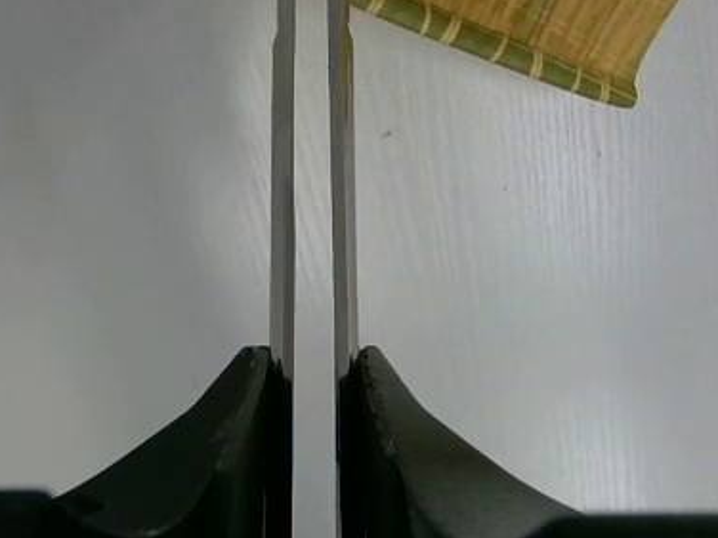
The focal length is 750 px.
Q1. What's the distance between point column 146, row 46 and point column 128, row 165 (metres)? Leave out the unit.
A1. 0.042

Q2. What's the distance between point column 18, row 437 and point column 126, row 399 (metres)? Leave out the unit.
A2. 0.046

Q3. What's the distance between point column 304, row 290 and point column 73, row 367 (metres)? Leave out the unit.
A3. 0.095

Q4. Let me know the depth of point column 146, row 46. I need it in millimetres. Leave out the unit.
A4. 248

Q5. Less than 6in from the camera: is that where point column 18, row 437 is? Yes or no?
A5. no

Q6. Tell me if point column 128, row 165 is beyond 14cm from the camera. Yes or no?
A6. yes

